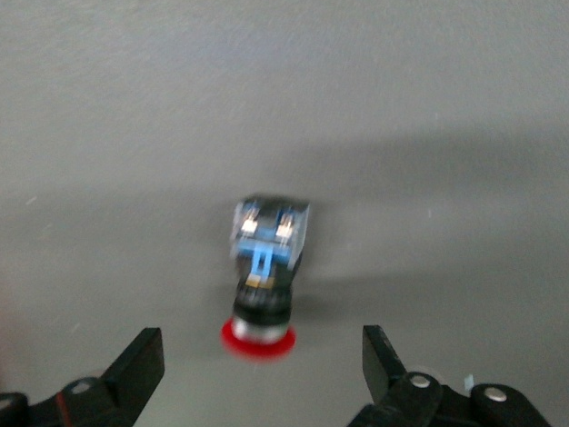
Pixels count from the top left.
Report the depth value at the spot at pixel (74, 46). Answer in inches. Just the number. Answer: 6.6
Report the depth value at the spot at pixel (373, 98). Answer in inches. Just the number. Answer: 6.5
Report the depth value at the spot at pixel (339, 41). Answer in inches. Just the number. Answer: 6.2
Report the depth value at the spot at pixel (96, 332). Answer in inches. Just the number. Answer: 8.8
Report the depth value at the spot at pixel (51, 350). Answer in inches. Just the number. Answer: 9.2
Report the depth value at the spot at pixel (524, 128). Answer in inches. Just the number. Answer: 6.4
